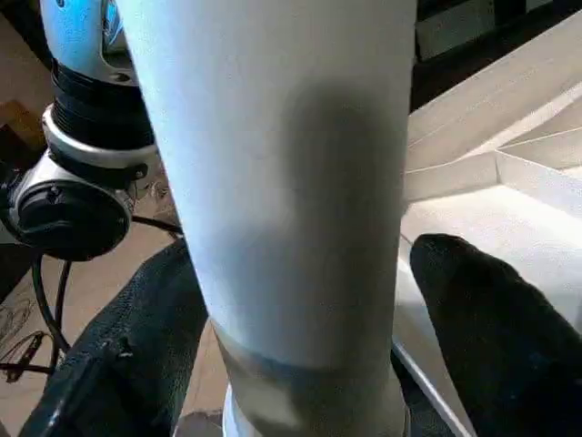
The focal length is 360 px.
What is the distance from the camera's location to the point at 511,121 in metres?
0.387

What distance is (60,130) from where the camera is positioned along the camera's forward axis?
0.780 ft

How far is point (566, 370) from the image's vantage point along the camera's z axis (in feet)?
0.185

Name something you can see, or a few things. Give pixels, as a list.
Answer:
- leg [291,209]
